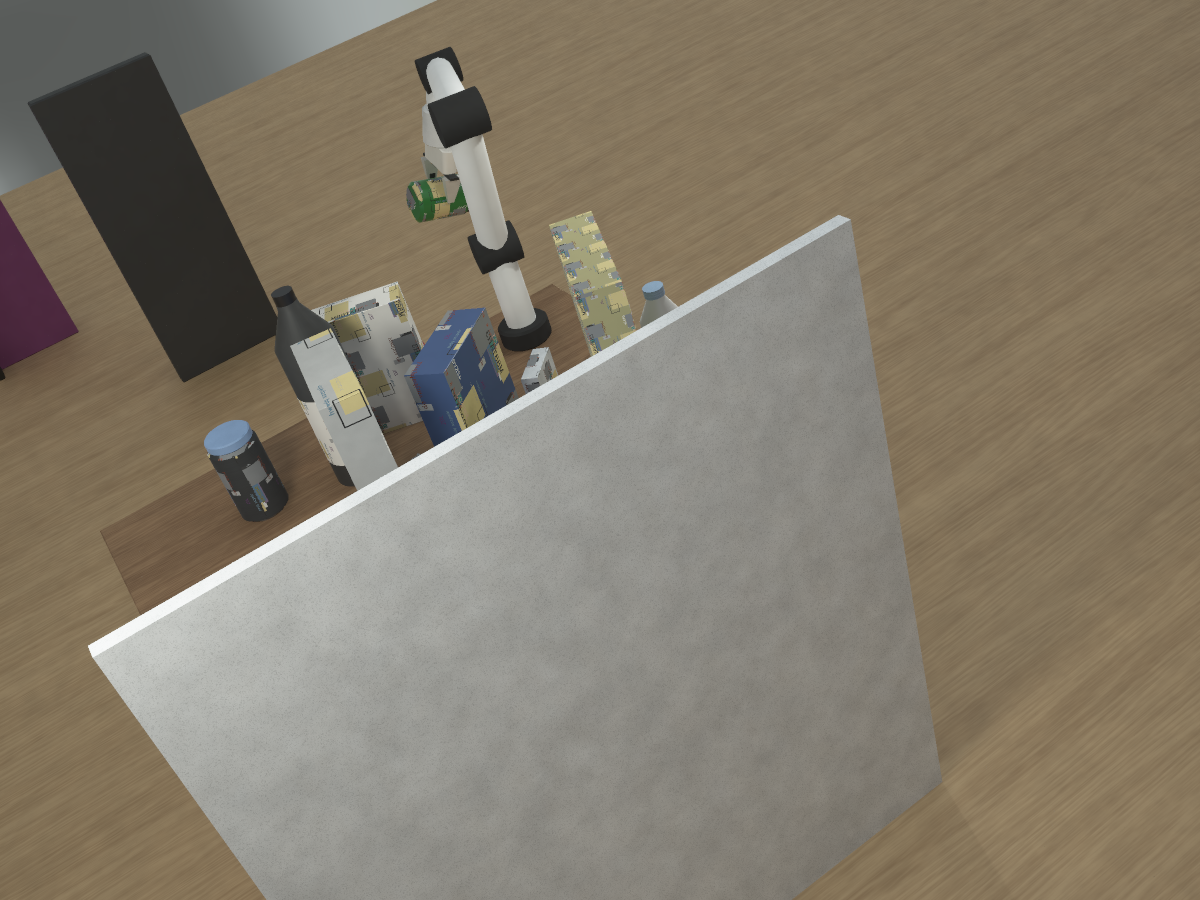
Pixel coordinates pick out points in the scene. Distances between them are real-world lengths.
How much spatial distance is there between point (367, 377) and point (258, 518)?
10.36 inches

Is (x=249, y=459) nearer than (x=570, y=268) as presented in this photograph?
No

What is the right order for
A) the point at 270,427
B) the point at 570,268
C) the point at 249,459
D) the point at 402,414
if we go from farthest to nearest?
1. the point at 270,427
2. the point at 402,414
3. the point at 249,459
4. the point at 570,268

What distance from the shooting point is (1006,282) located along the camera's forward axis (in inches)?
114.95

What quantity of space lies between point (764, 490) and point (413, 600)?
0.438 meters

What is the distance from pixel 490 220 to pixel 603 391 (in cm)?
70.1

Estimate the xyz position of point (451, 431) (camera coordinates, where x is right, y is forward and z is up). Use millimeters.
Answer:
(-197, 1644, 24)

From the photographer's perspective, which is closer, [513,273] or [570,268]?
[570,268]

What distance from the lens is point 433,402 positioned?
1.620 metres

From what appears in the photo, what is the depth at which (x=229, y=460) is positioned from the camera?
175.5cm

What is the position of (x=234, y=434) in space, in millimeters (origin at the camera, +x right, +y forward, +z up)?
(-519, 1764, 22)

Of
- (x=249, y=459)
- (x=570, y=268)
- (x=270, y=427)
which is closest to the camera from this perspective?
(x=570, y=268)

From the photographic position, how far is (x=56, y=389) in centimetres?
383.5

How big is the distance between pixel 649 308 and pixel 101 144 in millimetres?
2147

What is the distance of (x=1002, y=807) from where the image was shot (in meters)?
1.826

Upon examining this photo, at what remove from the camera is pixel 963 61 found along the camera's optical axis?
3995mm

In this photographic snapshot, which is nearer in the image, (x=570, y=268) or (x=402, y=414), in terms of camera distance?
(x=570, y=268)

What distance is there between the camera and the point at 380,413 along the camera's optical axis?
191.1 cm

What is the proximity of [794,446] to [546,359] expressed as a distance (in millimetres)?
529

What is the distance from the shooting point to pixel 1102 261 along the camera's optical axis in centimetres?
288.4

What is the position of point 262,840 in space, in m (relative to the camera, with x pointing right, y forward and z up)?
(-0.339, 1.250, -0.393)

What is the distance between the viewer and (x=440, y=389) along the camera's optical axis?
5.256 feet

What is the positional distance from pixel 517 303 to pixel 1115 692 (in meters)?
1.118
